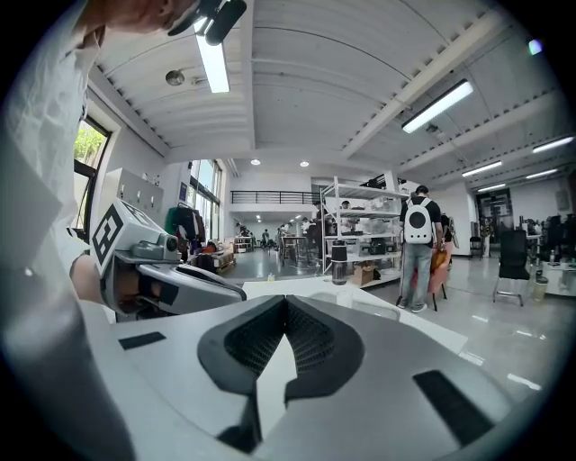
whether the spot at pixel (x=303, y=119) is farther from the viewer than the spot at pixel (x=376, y=198)
Answer:
nope
whether the spot at pixel (x=285, y=112) is farther from the viewer than the spot at pixel (x=182, y=230)
Answer:
nope
whether the spot at pixel (x=184, y=208) is farther from the viewer than the spot at pixel (x=187, y=157)
Answer:
yep
Estimate depth: the spot at pixel (x=365, y=195).
Answer:
2.60 metres
I'd like to know the distance between the spot at pixel (x=285, y=112) and the spot at pixel (x=376, y=198).
Answer:
2.46 metres
Please determine how far apart the spot at pixel (x=303, y=119) and the spot at pixel (x=187, y=157) are.
Answer:
2.37 metres
